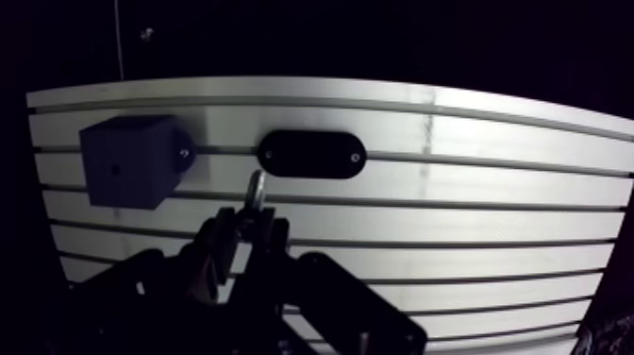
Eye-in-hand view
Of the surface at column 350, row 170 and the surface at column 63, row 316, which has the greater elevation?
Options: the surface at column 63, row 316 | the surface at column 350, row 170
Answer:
the surface at column 63, row 316
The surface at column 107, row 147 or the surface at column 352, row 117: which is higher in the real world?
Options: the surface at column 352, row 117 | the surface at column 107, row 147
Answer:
the surface at column 107, row 147
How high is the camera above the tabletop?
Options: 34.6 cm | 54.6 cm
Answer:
34.6 cm
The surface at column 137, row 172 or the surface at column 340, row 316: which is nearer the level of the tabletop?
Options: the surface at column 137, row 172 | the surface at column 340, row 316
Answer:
the surface at column 137, row 172
